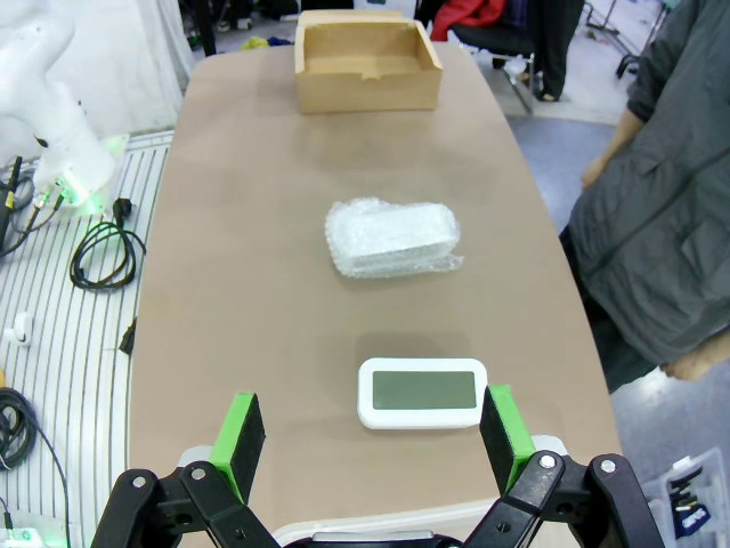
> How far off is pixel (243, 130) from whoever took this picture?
25.8 inches
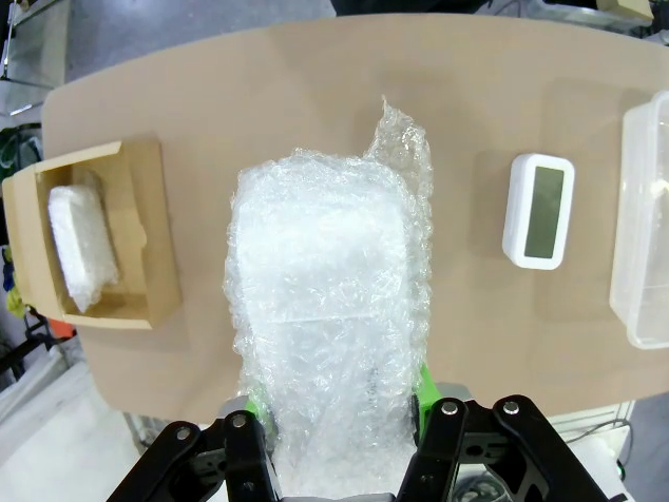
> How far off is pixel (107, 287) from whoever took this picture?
21.6 inches
